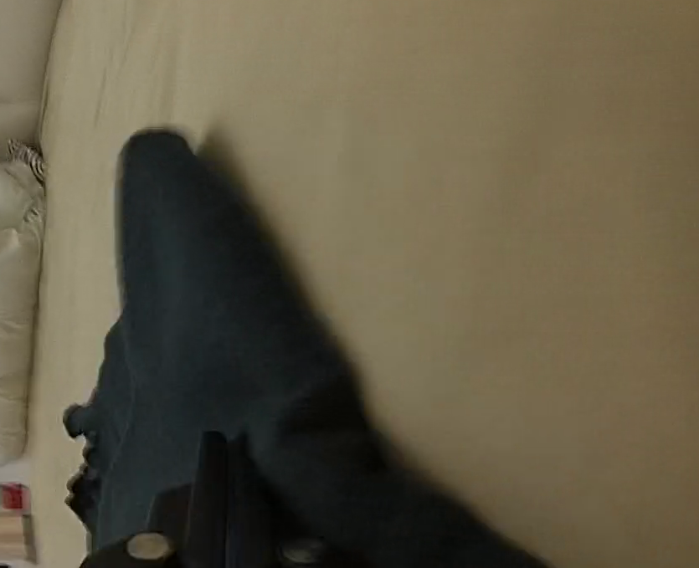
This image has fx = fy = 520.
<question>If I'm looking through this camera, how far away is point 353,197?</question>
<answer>Looks like 11.0 cm.</answer>
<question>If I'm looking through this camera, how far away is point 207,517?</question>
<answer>Looks like 8.4 cm.</answer>
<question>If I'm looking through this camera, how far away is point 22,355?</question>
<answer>Looks like 110.7 cm.</answer>
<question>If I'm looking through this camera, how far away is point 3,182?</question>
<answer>Looks like 110.2 cm.</answer>
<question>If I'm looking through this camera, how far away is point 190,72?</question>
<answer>Looks like 20.6 cm.</answer>
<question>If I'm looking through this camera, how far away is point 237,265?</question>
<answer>Looks like 12.7 cm.</answer>
